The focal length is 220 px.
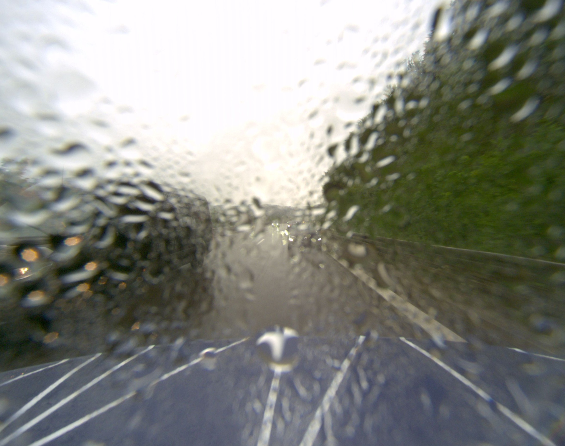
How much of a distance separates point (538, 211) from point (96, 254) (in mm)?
8503

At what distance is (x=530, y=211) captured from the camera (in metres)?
4.63

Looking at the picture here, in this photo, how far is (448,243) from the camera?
6.76 meters

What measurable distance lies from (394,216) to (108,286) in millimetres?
11774

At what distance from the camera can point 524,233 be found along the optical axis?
4544 mm

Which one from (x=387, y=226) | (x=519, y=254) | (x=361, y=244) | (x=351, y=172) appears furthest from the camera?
(x=351, y=172)

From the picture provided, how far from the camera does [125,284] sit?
4148mm

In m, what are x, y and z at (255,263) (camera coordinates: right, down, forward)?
(-1.05, 1.58, 8.87)

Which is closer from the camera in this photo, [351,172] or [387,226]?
[387,226]

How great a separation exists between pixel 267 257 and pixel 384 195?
33.3ft

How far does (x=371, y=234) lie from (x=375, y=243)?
100 cm

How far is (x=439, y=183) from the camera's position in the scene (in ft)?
31.5

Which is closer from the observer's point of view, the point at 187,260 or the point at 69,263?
the point at 69,263

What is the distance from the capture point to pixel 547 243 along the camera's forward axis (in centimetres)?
435

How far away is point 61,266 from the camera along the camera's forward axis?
10.4 feet

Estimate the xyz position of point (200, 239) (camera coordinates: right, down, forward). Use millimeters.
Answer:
(-2754, 559, 7639)

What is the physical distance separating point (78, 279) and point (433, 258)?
6514 mm

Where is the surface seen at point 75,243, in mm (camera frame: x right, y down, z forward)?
(-3063, 311, 3408)

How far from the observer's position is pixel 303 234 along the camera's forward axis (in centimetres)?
1259

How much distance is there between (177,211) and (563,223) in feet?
28.9

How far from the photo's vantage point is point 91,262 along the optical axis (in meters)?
3.47

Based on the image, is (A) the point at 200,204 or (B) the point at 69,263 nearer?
(B) the point at 69,263

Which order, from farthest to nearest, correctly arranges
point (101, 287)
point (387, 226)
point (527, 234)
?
point (387, 226) → point (527, 234) → point (101, 287)
